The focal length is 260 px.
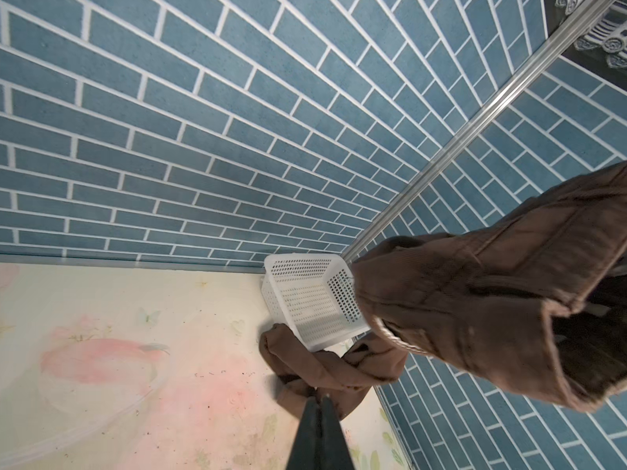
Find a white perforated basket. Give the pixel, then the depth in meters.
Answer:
(308, 300), 0.866 meters

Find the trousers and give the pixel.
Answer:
(521, 285)

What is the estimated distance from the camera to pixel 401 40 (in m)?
0.485

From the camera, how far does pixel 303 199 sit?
0.685m

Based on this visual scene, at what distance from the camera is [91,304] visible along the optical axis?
0.495 m

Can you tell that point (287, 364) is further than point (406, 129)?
No

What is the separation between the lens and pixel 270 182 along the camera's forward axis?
1.964ft

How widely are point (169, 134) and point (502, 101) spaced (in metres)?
0.766

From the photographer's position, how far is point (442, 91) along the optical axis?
24.13 inches

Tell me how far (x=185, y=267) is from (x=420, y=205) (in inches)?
27.27

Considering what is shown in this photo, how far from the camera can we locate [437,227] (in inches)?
30.60

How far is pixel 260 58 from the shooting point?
1.369ft

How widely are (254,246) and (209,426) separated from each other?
1.328ft

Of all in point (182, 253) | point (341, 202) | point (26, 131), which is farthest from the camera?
point (341, 202)

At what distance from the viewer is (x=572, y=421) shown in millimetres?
519

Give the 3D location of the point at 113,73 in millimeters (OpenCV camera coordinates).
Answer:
(-261, -196, 363)

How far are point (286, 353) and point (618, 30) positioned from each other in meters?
0.874

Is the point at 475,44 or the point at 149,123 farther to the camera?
the point at 475,44

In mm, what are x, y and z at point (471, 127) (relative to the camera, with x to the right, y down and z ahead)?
(425, -266, 722)
